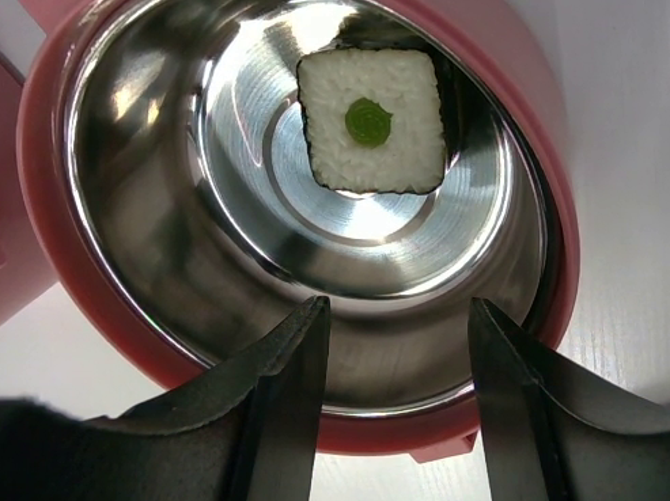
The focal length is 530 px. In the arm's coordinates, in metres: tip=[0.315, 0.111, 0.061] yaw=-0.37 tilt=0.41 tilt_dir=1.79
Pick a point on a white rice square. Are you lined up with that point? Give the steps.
White rice square: at (396, 78)
Where the gripper would land: (430, 226)
Error right in the image ≈ -0.005 m
Error up in the image ≈ 0.058 m
Image right, in the arm's axes = (cos(yaw), sin(yaw)) = (cos(-0.37), sin(-0.37)) = (0.932, -0.362)
Image up, in the arm's axes = (-sin(yaw), cos(yaw)) = (0.362, 0.932)
Move = error right * image right + error up * image up = -0.005 * (0.932, -0.362) + 0.058 * (0.362, 0.932) = (0.016, 0.056) m
Goal = tip + move = (0.315, 0.111) + (0.016, 0.056) = (0.331, 0.167) m
Distance to move = sqrt(0.016^2 + 0.056^2) = 0.058 m
Lined up (within 0.02 m)? 0.058 >= 0.02, so no
